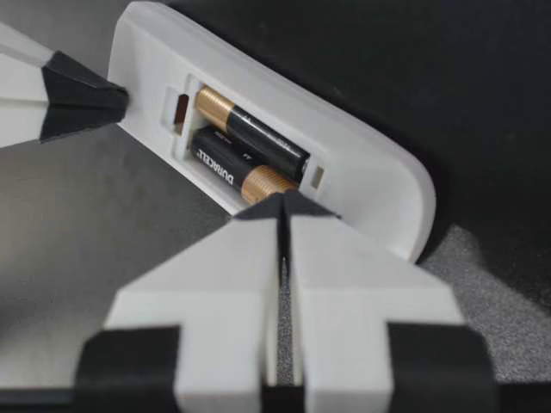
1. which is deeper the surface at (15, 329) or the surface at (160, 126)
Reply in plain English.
The surface at (15, 329) is deeper.
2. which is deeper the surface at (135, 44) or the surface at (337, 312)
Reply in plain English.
The surface at (135, 44) is deeper.
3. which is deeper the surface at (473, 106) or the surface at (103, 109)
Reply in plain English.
The surface at (103, 109) is deeper.
